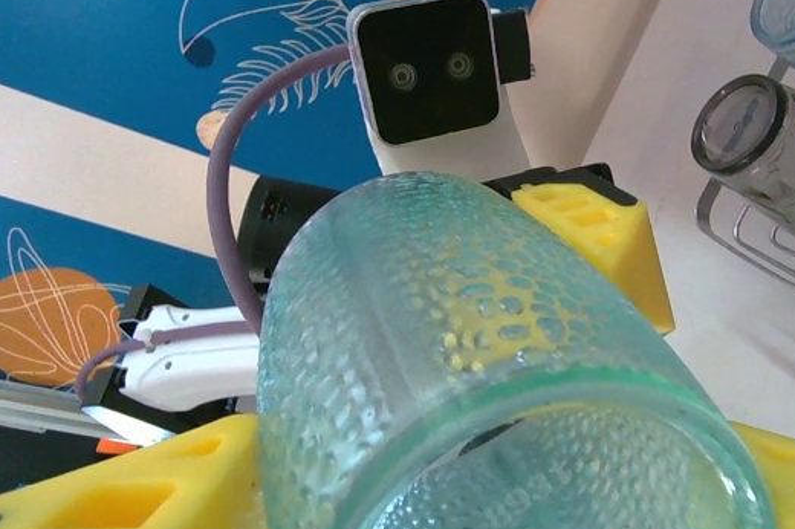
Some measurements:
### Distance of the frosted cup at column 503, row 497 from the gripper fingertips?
10mm

